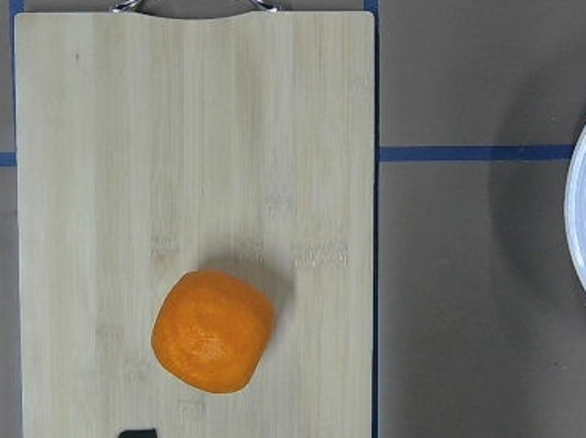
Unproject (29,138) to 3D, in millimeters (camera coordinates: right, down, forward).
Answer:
(-179, -55, 506)

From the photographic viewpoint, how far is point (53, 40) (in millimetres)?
498

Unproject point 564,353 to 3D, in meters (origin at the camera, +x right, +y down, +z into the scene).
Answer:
(0.187, 0.092, 0.505)

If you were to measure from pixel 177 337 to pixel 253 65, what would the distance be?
0.602 feet

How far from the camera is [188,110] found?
0.495 m

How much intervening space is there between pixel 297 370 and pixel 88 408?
0.149 metres

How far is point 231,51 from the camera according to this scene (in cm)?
49.0

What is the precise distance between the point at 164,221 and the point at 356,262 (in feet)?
0.438

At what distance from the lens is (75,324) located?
20.40 inches

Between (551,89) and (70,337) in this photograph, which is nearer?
(551,89)

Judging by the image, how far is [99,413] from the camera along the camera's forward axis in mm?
524

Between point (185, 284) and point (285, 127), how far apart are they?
0.123m

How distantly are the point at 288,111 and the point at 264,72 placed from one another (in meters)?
0.031

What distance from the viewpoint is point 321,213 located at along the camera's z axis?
49.7cm

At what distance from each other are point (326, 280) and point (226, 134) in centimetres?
12.0

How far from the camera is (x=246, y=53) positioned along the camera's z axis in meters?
0.489

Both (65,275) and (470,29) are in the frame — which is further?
(65,275)

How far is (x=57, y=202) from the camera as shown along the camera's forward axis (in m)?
0.509

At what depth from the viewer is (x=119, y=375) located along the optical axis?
1.705ft

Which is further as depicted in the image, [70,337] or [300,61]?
[70,337]

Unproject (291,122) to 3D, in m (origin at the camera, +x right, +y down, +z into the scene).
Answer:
(-0.001, -0.064, 0.491)
